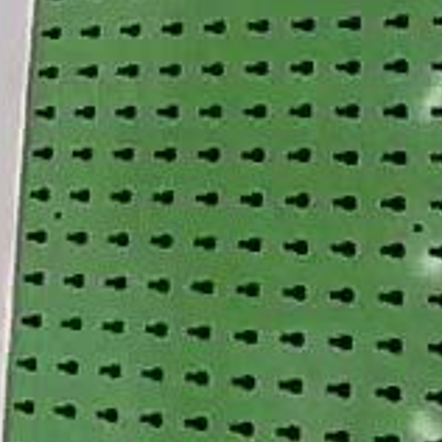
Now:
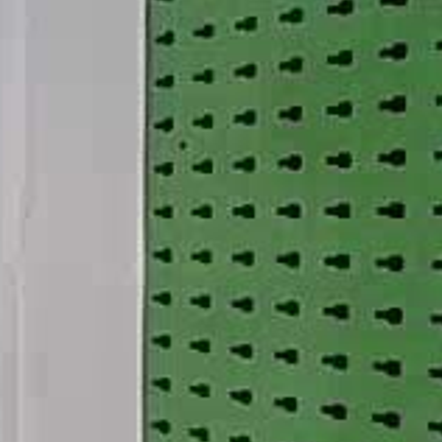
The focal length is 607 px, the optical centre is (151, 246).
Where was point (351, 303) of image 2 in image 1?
[166, 366]
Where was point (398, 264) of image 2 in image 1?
[206, 333]
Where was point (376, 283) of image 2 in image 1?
[187, 350]
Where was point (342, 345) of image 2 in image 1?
[160, 403]
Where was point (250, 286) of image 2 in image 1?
[74, 351]
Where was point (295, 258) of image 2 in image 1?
[117, 326]
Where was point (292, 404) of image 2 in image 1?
out of view
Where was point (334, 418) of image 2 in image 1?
out of view
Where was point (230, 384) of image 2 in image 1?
out of view
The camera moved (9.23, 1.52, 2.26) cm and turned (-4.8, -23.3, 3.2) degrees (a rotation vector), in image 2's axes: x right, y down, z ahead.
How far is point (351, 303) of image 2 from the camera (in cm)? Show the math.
In image 1: (166, 366)
Lens distortion: small
With the camera's turn undone = (166, 366) rotated by (4.8, 23.3, -3.2) degrees = (434, 314)
Parallax in x = 434 - 351 = 83 px
Pixels from centre = 434 - 151 = 283 px
Depth = (focal length · move right - pixels from centre · move ahead) / parallax = (607 · 9.23 - 283 · 2.26) / 83 = (5602.61 - 639.58) / 83 = 4963.03 / 83 = 59.8 cm
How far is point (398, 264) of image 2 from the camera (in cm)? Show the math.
In image 1: (206, 333)
Lens distortion: small
With the camera's turn undone = (206, 333) rotated by (4.8, 23.3, -3.2) degrees = (483, 278)
Parallax in x = 483 - 398 = 85 px
Pixels from centre = 483 - 151 = 332 px
Depth = (focal length · move right - pixels from centre · move ahead) / parallax = (607 · 9.23 - 332 · 2.26) / 85 = (5602.61 - 750.32) / 85 = 4852.29 / 85 = 57.1 cm
